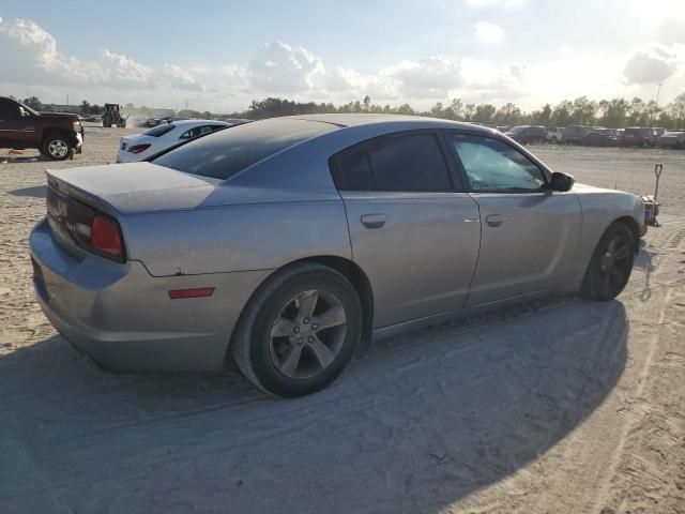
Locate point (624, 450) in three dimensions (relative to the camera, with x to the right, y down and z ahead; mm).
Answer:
(1397, 957, 2695)

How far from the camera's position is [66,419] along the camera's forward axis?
274 cm

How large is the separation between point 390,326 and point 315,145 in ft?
3.91

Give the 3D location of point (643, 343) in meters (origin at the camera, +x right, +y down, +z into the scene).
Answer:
(2.20, 0.63, 3.97)

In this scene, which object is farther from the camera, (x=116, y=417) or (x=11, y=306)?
(x=11, y=306)

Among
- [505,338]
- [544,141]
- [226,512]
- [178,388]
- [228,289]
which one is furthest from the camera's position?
[544,141]

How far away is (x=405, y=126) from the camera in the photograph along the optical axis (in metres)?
3.53

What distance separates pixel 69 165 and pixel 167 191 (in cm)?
1353

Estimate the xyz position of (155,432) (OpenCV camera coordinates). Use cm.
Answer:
(-92, 86, 268)

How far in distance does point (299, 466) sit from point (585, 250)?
3.11 metres

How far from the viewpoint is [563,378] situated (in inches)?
133

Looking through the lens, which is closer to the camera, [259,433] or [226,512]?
[226,512]

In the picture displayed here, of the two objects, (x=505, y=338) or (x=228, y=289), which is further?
(x=505, y=338)

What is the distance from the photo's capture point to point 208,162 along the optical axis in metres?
3.25

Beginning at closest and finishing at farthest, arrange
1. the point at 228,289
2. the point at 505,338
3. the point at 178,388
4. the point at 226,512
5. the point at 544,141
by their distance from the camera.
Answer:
the point at 226,512 → the point at 228,289 → the point at 178,388 → the point at 505,338 → the point at 544,141

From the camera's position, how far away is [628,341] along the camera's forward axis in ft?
13.1

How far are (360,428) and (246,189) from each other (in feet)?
4.46

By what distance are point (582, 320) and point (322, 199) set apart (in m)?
2.60

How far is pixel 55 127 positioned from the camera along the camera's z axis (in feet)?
49.6

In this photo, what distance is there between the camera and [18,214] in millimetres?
7430

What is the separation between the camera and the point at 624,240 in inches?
190

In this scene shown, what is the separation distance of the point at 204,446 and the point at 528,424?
166cm

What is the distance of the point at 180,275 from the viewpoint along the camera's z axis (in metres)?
2.51
